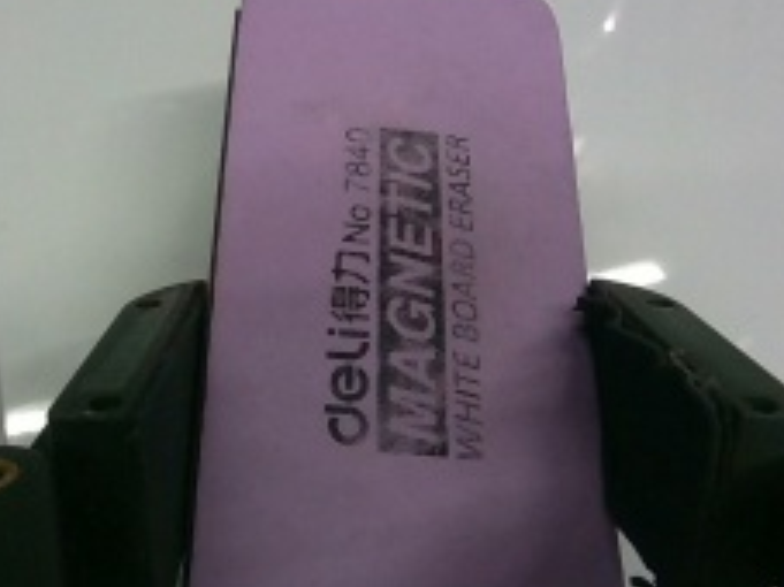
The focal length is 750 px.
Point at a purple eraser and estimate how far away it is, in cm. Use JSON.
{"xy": [409, 585], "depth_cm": 7.8}
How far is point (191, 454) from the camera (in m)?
0.083
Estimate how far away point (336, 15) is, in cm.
10.5
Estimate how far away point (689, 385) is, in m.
0.071
